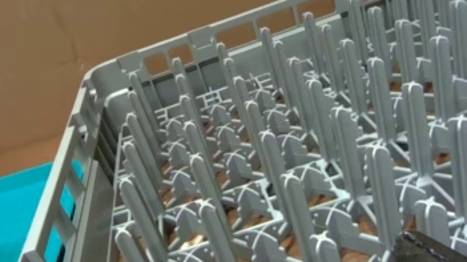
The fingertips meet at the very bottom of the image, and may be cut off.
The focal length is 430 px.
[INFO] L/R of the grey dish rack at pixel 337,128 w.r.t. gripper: Right.
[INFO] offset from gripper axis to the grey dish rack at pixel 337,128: Right by 0.106 metres, down by 0.075 metres.
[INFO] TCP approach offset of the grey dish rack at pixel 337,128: 0.192 metres.
